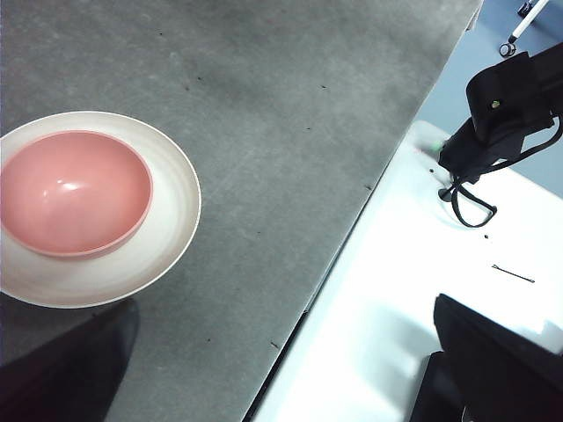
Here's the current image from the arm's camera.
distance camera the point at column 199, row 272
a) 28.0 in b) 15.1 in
b
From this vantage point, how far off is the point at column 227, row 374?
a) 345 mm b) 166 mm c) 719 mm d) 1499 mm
a
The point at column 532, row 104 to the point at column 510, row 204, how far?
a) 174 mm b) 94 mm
a
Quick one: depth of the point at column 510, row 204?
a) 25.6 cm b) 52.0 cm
b
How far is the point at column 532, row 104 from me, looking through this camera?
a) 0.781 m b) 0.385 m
b
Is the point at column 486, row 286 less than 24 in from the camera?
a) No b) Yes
b
